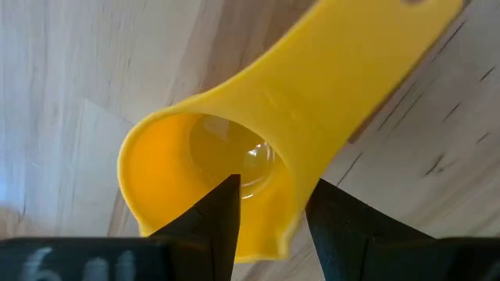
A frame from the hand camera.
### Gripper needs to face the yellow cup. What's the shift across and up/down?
Move 7 mm to the left and 32 mm up.

